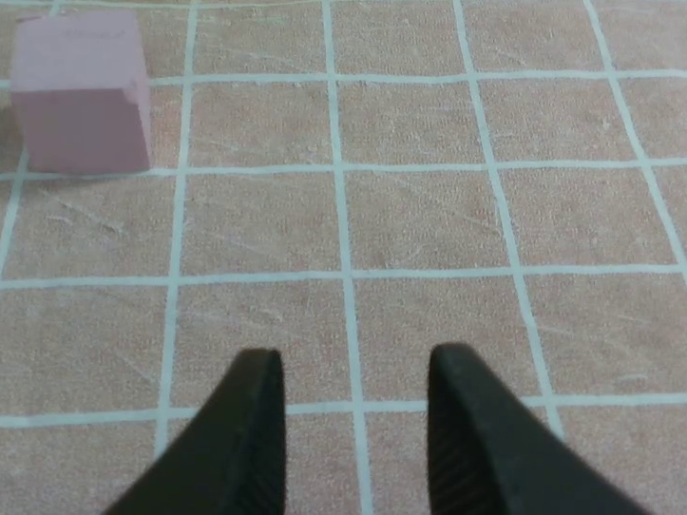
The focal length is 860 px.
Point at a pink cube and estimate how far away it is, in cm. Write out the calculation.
Position in the image: (79, 79)
Edges: (77, 13), (83, 173)
Apparent span = √((83 − 77)² + (173 − 13)²) = 160 px
Actual span ≈ 4.8 cm
Depth = focal length × actual span / apparent span = 860 × 4.8 / 160 = 25.8 cm
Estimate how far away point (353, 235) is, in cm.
24.9
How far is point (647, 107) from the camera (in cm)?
28.6
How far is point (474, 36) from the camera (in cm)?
30.8
